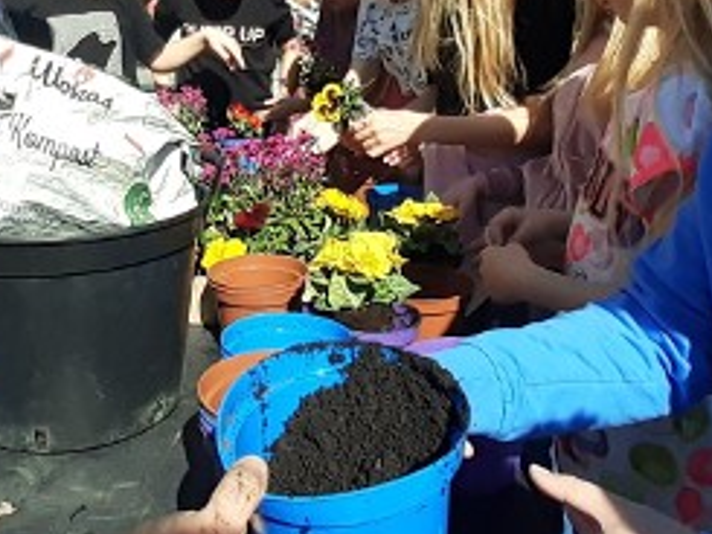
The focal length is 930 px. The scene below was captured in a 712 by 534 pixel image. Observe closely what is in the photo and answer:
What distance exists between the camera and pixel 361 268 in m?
2.13

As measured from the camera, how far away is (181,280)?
1699 millimetres

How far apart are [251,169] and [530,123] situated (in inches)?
35.6

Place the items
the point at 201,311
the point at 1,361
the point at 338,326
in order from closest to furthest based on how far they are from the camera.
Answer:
1. the point at 1,361
2. the point at 338,326
3. the point at 201,311

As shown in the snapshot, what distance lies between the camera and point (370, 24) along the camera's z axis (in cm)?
398

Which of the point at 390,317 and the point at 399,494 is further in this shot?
the point at 390,317

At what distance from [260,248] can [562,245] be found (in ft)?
2.85

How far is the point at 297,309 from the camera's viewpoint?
219cm

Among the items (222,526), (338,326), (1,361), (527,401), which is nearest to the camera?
(222,526)

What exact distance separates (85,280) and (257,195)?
5.05 feet

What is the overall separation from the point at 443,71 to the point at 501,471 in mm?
1955

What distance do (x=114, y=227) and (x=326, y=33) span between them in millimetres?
3750

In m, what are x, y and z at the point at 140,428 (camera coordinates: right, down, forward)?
(-0.40, 0.29, 1.70)

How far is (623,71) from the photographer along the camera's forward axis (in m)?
1.93

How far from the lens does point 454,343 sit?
148cm

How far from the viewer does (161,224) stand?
153 cm

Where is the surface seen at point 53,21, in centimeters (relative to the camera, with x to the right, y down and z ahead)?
(-156, -127, 456)

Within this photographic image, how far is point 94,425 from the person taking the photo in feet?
5.36

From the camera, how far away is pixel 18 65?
1.52 meters

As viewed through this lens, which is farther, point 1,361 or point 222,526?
point 1,361

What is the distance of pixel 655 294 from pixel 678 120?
1.36ft

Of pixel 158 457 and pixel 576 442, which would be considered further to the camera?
pixel 576 442

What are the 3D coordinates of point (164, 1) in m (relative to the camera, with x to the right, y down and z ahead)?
(-1.33, -1.84, 6.18)
